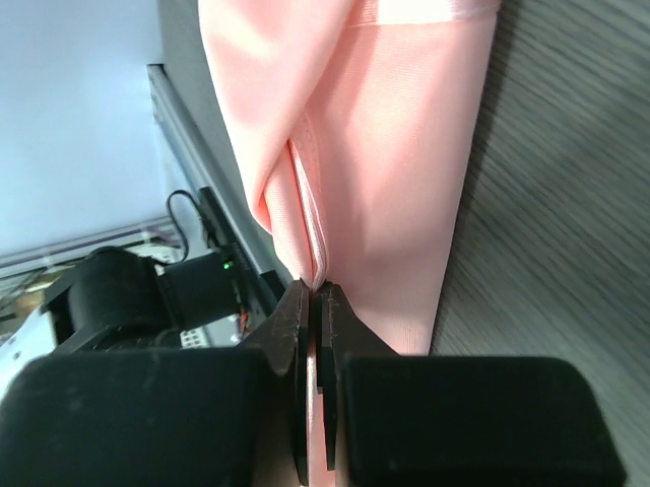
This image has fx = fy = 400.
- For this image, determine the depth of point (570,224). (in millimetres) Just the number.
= 97
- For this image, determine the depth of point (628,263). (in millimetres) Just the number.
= 88
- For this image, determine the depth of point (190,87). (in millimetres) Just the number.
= 367
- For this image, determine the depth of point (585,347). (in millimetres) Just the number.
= 103
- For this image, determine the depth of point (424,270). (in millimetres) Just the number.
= 130
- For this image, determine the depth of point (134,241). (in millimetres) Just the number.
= 662
